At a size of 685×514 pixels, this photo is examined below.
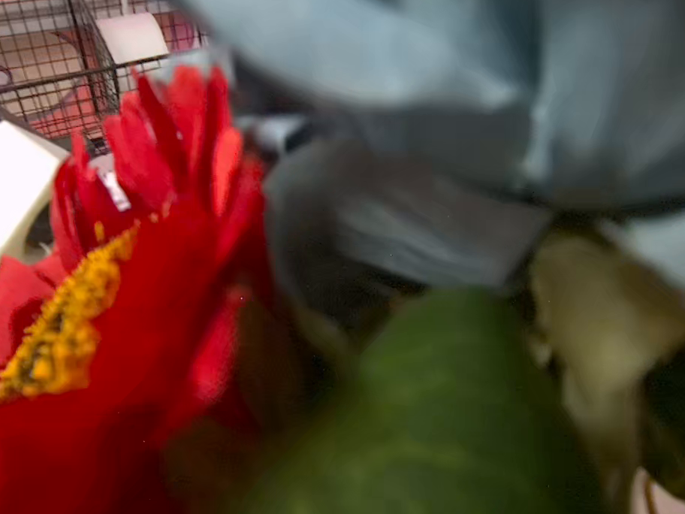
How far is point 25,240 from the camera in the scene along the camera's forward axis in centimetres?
12.5

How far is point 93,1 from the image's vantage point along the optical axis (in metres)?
0.46

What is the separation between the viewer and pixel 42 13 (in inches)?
17.24

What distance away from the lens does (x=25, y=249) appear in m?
0.13

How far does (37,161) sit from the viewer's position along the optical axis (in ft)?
0.39

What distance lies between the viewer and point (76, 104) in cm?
48.7
